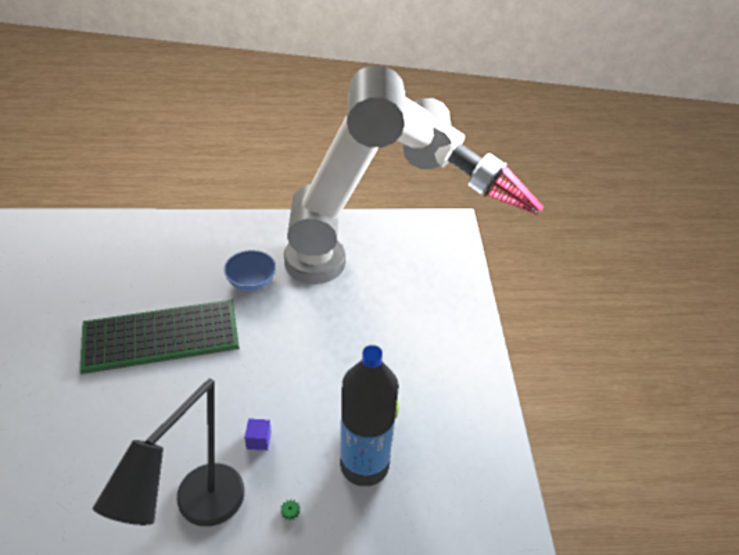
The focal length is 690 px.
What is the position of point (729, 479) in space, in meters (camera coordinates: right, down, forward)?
(1.002, 0.561, 1.902)

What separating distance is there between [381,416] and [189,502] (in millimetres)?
363

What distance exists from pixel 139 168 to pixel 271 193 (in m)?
0.558

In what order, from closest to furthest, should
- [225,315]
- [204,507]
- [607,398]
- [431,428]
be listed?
1. [204,507]
2. [431,428]
3. [225,315]
4. [607,398]

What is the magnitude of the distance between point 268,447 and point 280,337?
25.6 centimetres

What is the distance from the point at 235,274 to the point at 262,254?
2.91 inches

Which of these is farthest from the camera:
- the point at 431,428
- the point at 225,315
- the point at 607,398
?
the point at 607,398

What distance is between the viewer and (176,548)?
3.590 ft

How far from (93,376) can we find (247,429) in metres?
0.342

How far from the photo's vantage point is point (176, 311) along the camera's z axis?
1.425 m

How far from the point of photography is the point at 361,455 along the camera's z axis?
111.2 cm

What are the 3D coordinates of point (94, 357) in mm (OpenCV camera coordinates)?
(-531, 154, 1337)

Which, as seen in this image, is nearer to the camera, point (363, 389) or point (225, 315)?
point (363, 389)

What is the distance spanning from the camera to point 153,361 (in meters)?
1.345

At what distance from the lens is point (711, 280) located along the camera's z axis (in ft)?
8.084

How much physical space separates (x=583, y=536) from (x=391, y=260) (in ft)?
2.907

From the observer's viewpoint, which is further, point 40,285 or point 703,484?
point 703,484

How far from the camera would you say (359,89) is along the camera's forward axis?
1237 millimetres

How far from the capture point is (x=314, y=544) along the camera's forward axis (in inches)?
43.59

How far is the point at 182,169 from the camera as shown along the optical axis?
279.7 centimetres

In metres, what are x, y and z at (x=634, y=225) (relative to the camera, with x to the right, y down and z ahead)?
(1.029, -0.202, 2.667)

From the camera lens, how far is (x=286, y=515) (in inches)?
44.35

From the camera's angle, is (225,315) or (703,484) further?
(703,484)
